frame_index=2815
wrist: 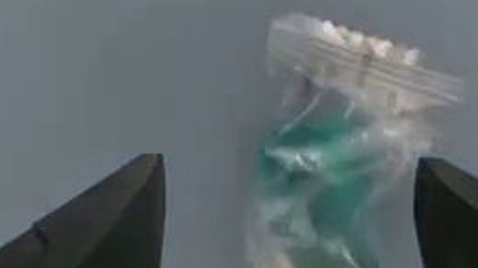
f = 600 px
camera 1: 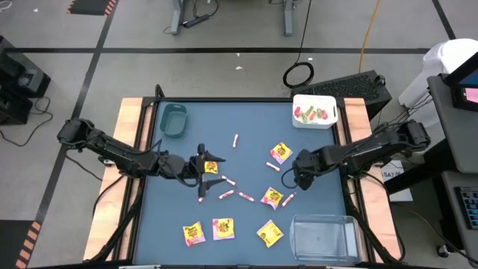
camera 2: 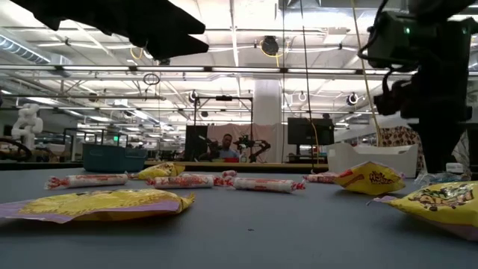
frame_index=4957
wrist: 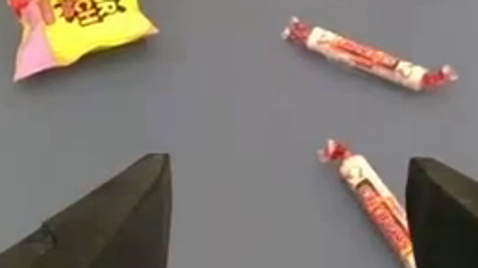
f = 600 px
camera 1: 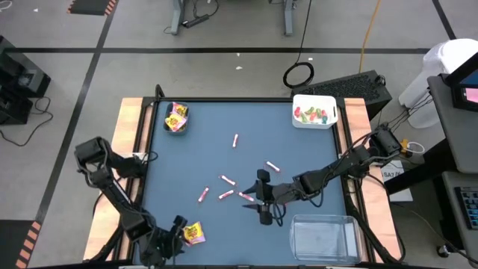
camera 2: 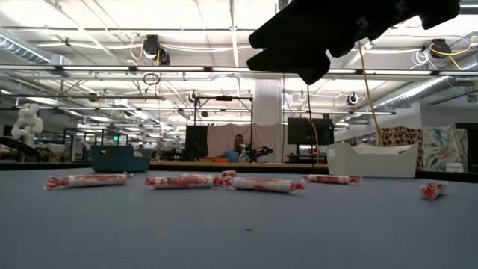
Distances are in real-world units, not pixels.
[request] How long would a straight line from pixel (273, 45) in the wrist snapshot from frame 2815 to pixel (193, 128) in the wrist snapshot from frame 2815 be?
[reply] 2.4 cm
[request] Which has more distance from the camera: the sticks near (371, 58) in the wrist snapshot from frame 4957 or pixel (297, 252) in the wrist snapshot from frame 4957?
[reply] the sticks near (371, 58) in the wrist snapshot from frame 4957
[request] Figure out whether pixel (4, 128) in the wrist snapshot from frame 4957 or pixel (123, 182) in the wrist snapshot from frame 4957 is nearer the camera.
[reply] pixel (123, 182) in the wrist snapshot from frame 4957
